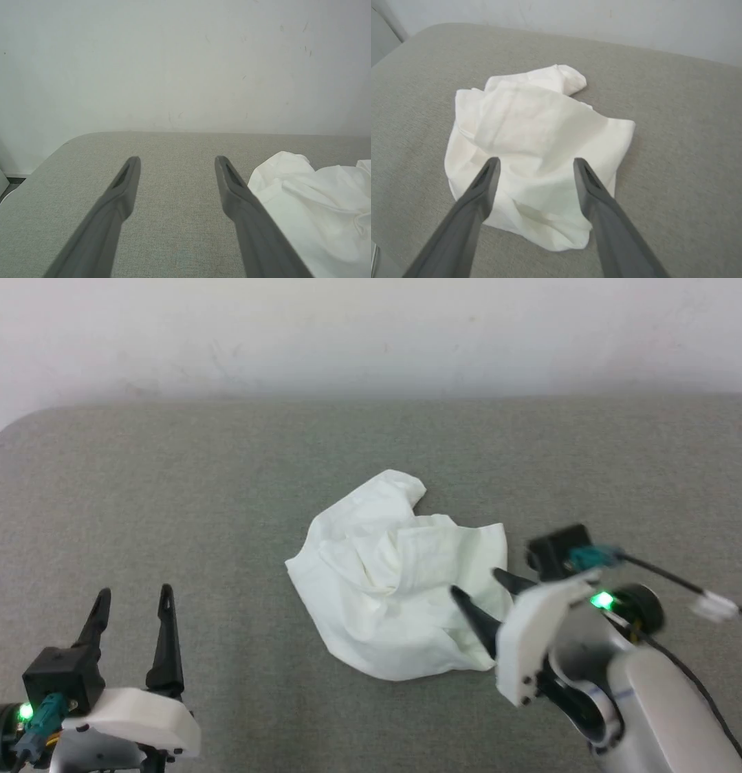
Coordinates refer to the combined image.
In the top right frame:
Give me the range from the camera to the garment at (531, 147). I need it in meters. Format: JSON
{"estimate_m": 0.154}
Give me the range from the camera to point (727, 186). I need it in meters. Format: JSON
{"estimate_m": 0.213}
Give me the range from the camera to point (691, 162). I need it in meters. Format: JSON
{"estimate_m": 0.229}
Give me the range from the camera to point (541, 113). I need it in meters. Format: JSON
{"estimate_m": 0.156}
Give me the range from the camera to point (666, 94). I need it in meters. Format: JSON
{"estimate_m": 0.292}
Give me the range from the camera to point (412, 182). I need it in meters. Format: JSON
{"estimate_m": 0.240}
